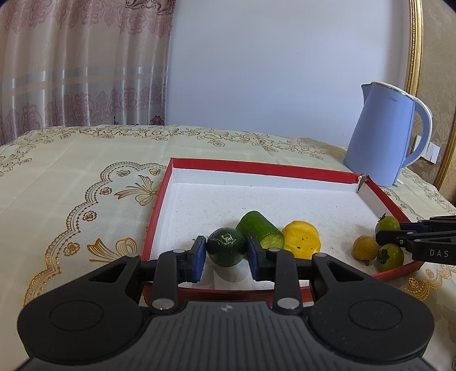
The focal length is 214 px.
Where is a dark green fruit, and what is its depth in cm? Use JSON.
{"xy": [226, 246], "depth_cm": 14.2}
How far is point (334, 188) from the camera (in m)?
0.317
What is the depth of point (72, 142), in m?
0.360
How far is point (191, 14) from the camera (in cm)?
87.9
